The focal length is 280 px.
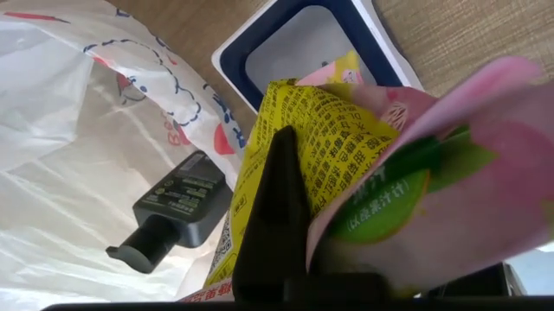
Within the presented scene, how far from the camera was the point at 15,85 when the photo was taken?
216mm

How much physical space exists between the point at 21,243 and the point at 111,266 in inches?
3.12

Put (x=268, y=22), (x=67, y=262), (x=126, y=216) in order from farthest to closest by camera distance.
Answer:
1. (x=126, y=216)
2. (x=67, y=262)
3. (x=268, y=22)

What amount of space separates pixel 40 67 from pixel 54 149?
95 mm

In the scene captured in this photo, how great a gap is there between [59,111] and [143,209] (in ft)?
0.41

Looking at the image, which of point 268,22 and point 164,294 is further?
point 164,294

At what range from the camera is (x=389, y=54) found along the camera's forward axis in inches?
6.32

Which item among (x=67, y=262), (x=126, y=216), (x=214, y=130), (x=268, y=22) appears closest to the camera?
(x=268, y=22)

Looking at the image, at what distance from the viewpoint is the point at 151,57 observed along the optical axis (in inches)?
7.23

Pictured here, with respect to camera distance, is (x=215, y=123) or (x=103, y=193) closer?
(x=215, y=123)

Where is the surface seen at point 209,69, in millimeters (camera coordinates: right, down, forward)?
(-61, -78, 260)

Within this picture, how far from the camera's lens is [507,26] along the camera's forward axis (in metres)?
0.17

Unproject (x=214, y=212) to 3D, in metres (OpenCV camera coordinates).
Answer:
(-0.055, 0.051, 0.252)

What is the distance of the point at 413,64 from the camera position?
7.87 inches

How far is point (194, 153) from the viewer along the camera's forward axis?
309 millimetres

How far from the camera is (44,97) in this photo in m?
0.24

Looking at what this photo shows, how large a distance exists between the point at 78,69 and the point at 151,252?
0.525ft

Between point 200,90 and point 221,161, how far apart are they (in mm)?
55

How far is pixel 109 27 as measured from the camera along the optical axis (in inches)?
7.37

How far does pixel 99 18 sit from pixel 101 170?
187 millimetres

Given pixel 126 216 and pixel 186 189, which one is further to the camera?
pixel 126 216

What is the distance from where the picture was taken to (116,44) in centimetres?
17.1

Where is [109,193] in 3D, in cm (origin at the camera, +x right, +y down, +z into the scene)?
(-19.1, 4.5, 32.4)
